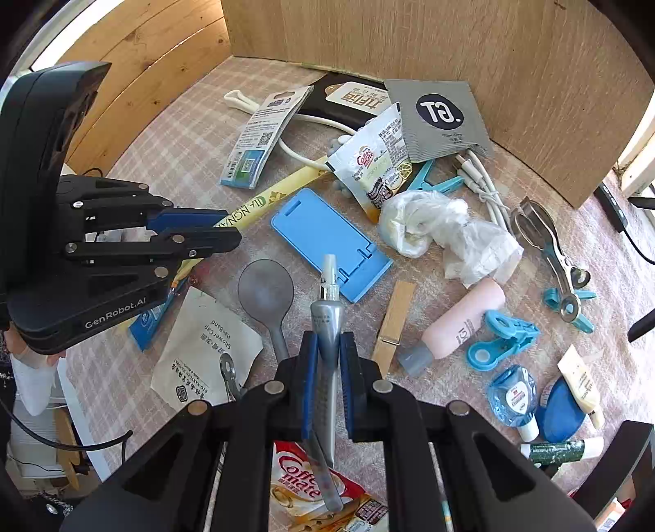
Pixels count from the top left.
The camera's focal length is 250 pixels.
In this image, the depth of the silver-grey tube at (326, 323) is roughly 114 mm.
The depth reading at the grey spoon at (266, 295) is 158 mm.
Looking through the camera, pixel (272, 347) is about 152 mm away.
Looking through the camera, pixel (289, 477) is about 119 mm away.
